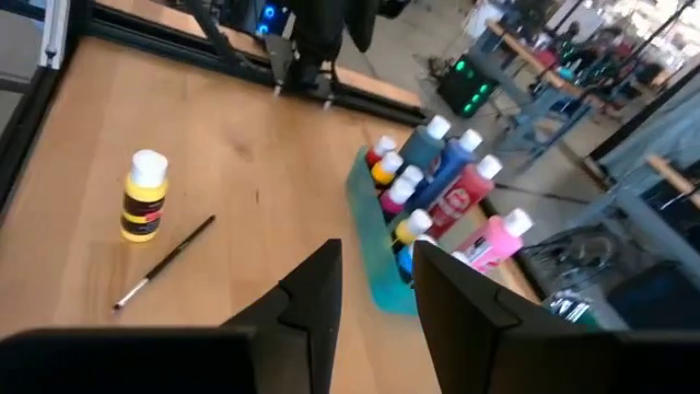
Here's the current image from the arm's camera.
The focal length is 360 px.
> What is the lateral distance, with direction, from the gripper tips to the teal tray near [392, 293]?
right: 1.6in
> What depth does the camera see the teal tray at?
16.3in
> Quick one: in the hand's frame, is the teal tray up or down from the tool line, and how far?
down: 7.8in
